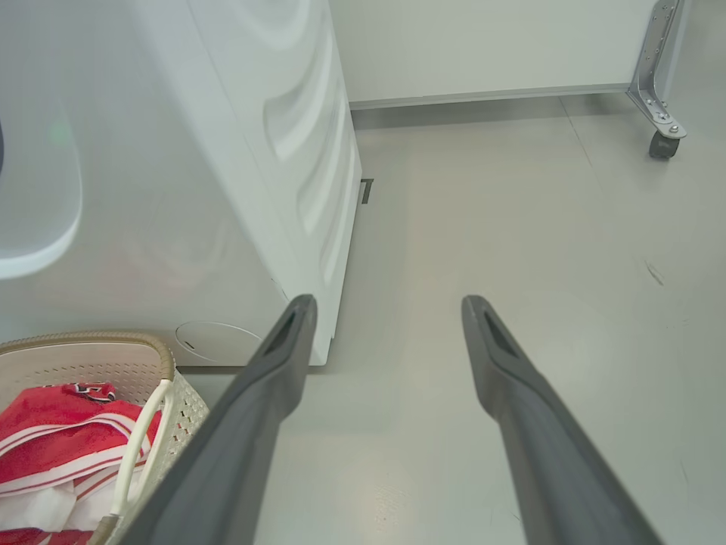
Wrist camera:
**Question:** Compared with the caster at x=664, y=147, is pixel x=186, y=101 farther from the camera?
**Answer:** no

